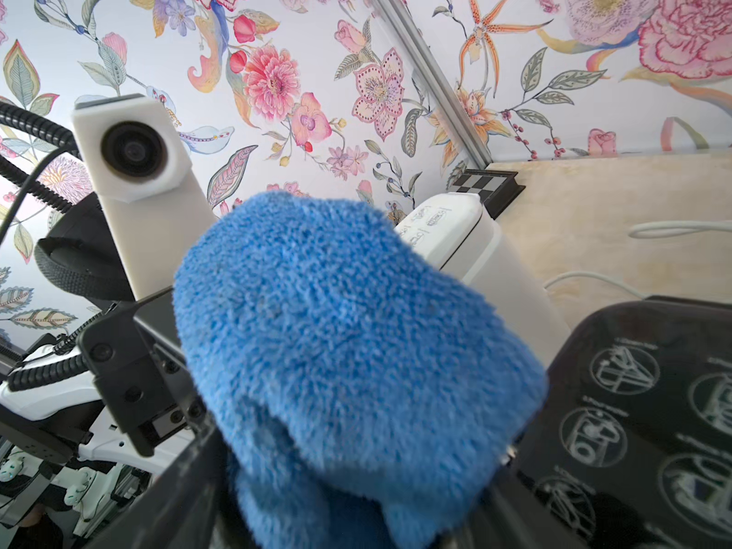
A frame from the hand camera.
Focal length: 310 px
**sideways move needed to align with the printed lid at (690, 404)? Answer in a sentence.**
I'd say 13.3 cm right.

**How far is the printed lid at (690, 404) in front of your fingers, counting only the gripper's forward direction? Tell me briefly.**
2.0 cm more.

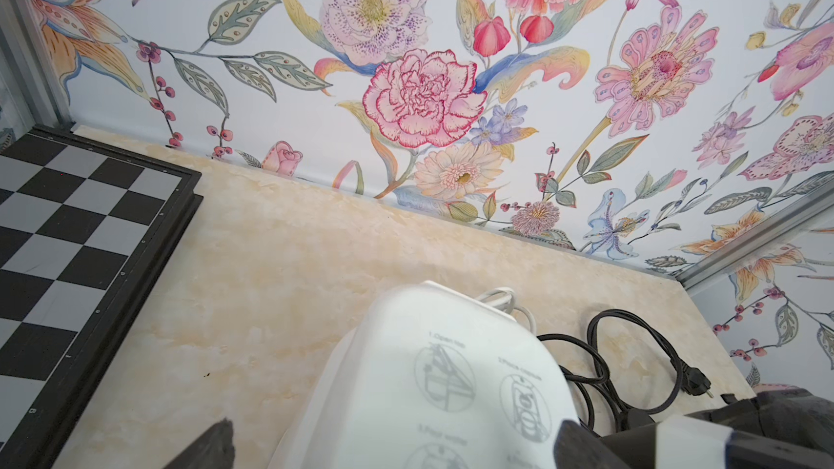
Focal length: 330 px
**sideways move needed to align with the chessboard at (33, 275)? Answer in a sentence.**
I'd say 28.5 cm left.

**How far is the chessboard at (33, 275) in front of your fingers, counting only the gripper's forward direction? Tell me briefly.**
16.1 cm more.

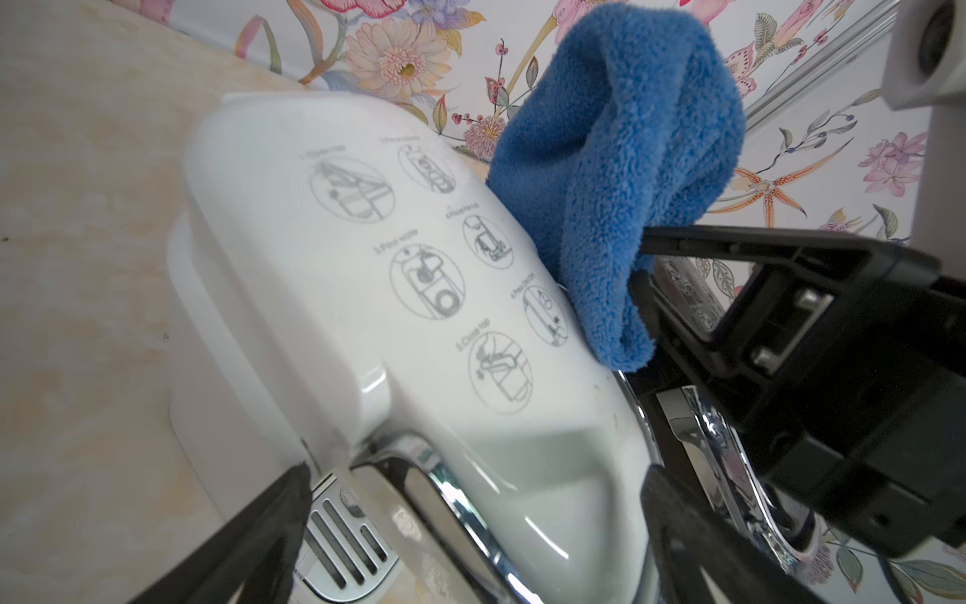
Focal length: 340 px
**sideways move needed to align with the fluffy blue cloth at (606, 172)? Answer in a sentence.**
I'd say 4.0 cm right.

**How far is the fluffy blue cloth at (606, 172) in front of your fingers, counting only the gripper's forward direction? Tell me briefly.**
4.7 cm more.

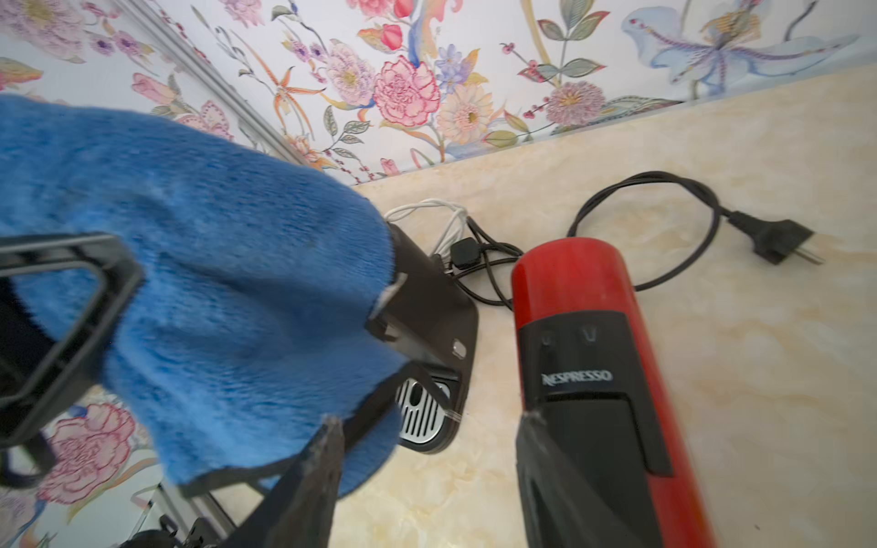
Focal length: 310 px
**sideways move needed to align with the black coffee machine at (426, 313)? Answer in a sentence.**
I'd say 0.4 cm left.

**How far is the plug at (768, 238) in front of your fingers, counting only the gripper's forward direction? Tell me briefly.**
20.4 cm more.

